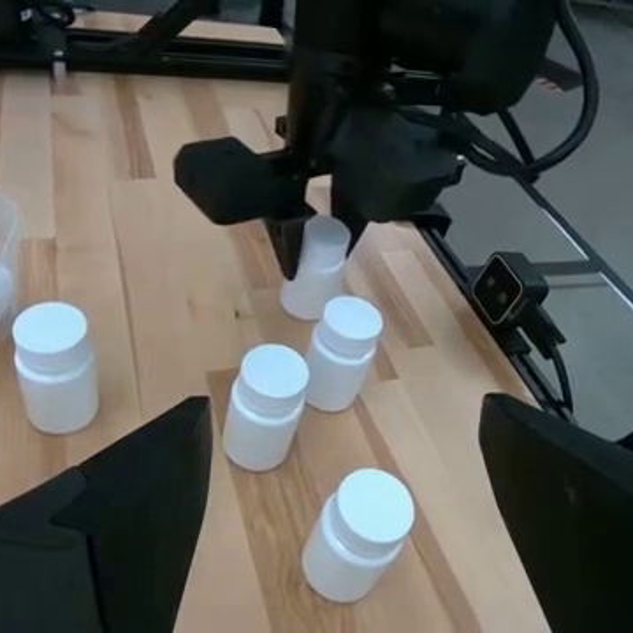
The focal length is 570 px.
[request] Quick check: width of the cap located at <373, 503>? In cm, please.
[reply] 3
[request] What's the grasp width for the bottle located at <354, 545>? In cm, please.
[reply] 4
